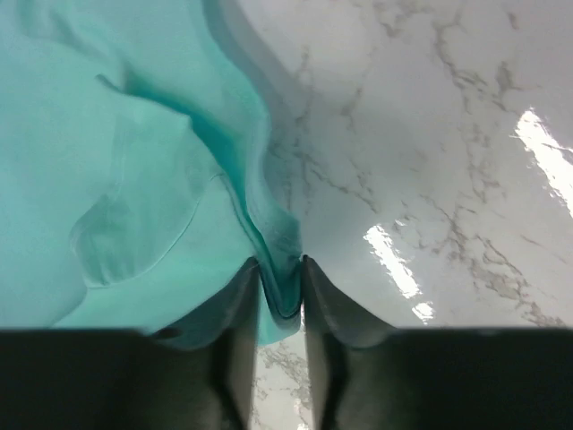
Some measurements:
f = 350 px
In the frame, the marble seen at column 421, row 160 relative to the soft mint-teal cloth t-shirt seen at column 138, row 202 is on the right.
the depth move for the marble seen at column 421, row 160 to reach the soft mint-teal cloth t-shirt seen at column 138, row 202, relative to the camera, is farther
